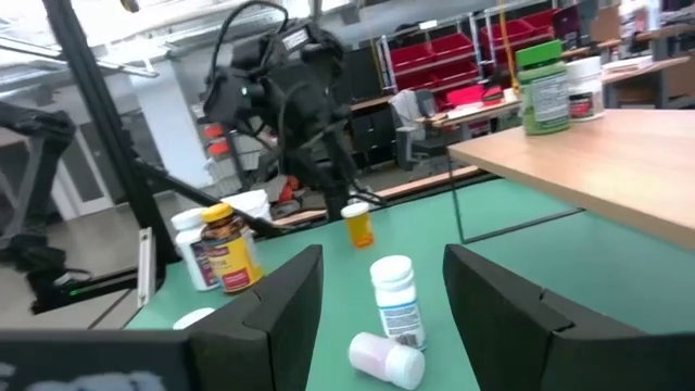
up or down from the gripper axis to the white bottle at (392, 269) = down
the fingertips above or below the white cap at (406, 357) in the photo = above
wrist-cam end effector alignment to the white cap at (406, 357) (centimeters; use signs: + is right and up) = 3.7, -17.1
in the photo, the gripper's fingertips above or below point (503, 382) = above
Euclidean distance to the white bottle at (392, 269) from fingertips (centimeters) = 21.9
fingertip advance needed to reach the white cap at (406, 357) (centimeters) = 12.9
